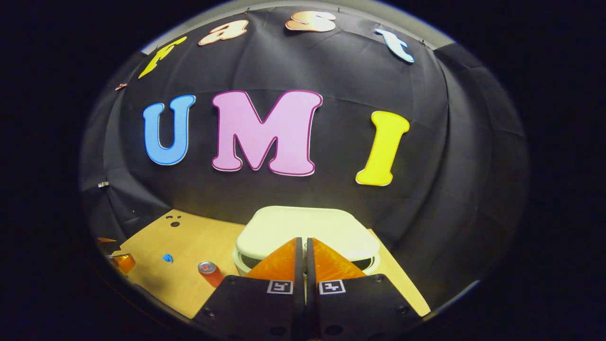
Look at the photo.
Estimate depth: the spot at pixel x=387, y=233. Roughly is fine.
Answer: 0.63 metres
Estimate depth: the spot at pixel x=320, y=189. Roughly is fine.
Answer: 0.52 metres
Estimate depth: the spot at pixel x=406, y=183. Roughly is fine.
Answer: 0.52 metres
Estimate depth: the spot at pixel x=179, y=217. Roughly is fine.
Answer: 0.60 metres
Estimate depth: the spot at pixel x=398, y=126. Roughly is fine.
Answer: 0.42 metres
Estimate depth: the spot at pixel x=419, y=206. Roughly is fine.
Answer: 0.56 metres
